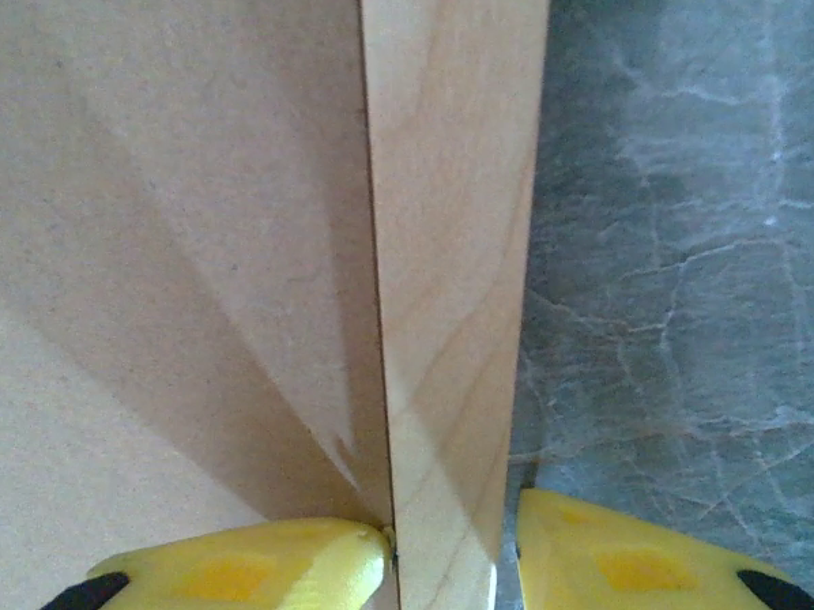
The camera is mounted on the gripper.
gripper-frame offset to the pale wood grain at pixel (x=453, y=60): 0.2cm to the right / 7.2cm up / 1.3cm back
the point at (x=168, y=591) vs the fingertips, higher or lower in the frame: lower
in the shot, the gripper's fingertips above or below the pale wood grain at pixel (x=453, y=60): below
